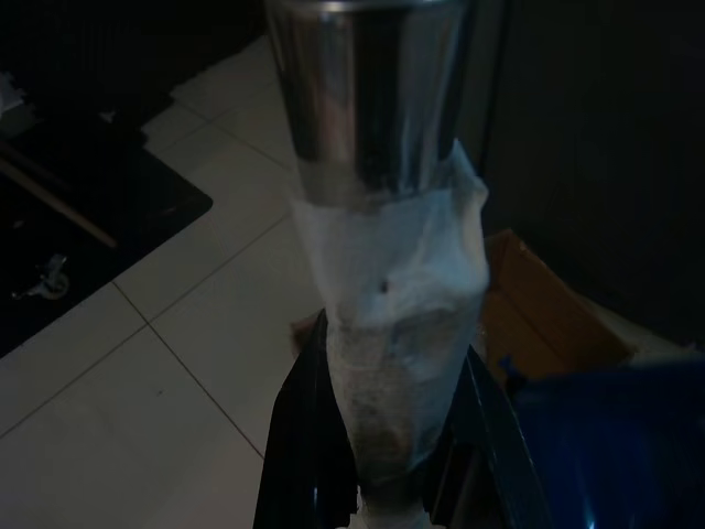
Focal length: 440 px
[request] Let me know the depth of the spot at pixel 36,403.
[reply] Maybe 39.6 in.
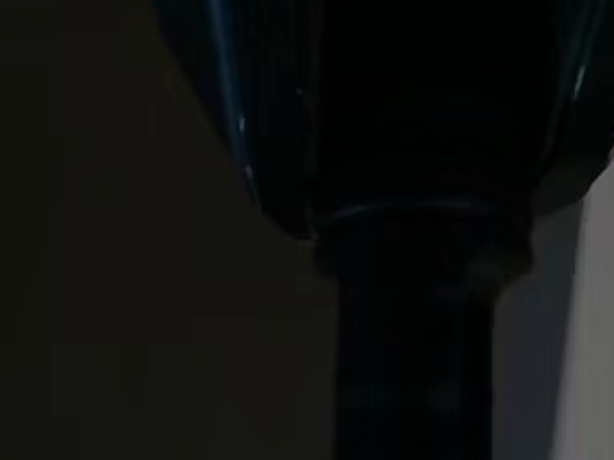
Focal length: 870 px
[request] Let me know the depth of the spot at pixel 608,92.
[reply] Maybe 3.2 in.
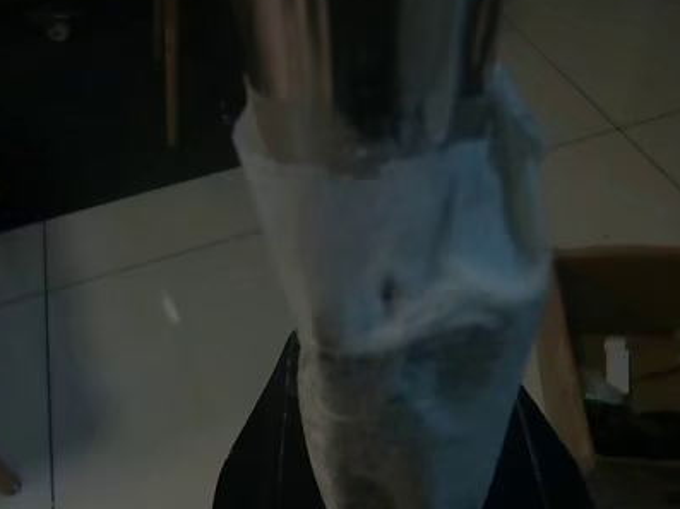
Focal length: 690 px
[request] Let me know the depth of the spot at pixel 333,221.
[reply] Maybe 2.8 in.
